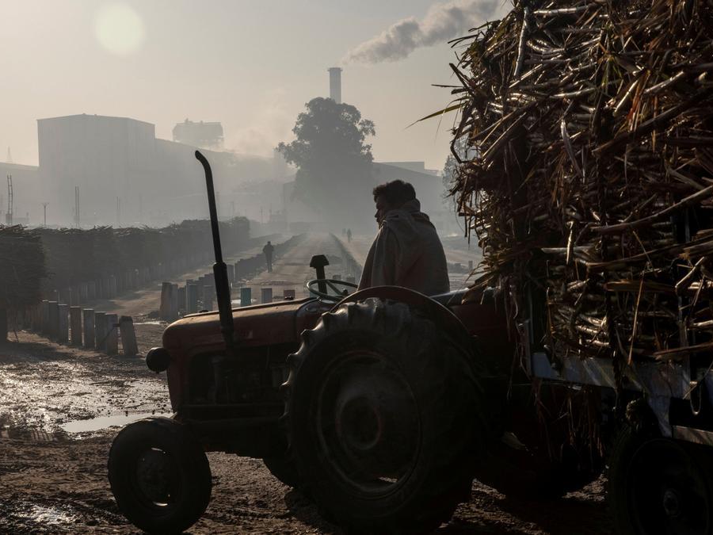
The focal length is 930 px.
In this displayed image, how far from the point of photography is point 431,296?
19.4 feet

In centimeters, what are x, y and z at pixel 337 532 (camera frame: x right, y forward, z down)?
(-12, 599, 171)

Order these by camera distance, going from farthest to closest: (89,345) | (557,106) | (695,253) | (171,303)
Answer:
(171,303)
(89,345)
(557,106)
(695,253)

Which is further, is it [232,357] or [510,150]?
[232,357]

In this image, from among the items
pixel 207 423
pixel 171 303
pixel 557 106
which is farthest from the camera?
pixel 171 303

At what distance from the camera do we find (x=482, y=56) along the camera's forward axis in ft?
16.2

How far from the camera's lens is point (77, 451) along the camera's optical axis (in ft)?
30.6

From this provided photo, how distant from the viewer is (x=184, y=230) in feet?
188

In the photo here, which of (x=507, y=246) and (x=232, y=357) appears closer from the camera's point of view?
(x=507, y=246)

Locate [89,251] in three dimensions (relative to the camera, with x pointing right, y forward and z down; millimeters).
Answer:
(-10236, 35442, -606)

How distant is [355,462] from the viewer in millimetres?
5066

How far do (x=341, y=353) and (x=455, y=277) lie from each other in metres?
39.4

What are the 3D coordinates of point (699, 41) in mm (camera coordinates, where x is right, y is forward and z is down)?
(1209, 3265, -795)

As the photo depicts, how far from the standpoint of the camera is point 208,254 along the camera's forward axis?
63818mm

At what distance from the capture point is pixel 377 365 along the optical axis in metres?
5.00

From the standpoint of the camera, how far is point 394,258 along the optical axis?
6.17 m

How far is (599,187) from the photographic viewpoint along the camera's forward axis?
371 centimetres

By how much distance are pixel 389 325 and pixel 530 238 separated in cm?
89

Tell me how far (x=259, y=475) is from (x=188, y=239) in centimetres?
5005

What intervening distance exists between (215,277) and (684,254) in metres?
3.60

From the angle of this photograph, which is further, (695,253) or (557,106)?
(557,106)

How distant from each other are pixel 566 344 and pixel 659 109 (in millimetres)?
1173

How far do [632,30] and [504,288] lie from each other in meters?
1.51
